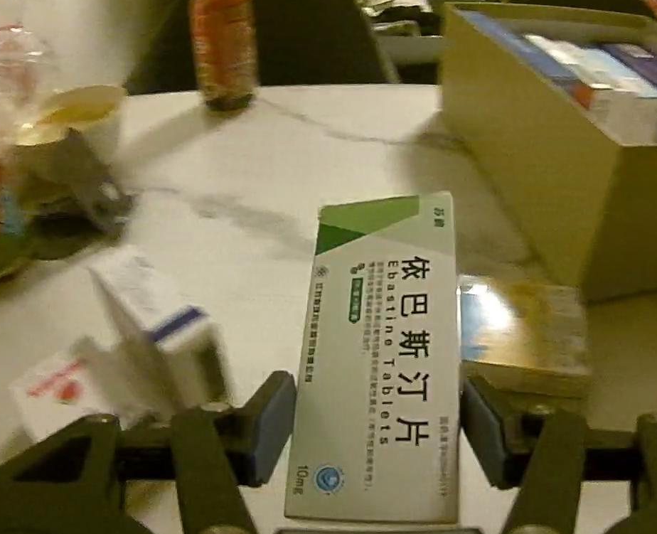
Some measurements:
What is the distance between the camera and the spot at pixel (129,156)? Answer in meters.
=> around 0.46 meters
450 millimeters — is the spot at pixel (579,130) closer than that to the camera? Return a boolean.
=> true
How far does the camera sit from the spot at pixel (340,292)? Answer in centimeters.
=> around 16 centimeters
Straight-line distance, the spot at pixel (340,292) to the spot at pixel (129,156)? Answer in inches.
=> around 15 inches
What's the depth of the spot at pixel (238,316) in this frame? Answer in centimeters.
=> around 31 centimeters
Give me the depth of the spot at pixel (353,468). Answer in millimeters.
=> around 126 millimeters
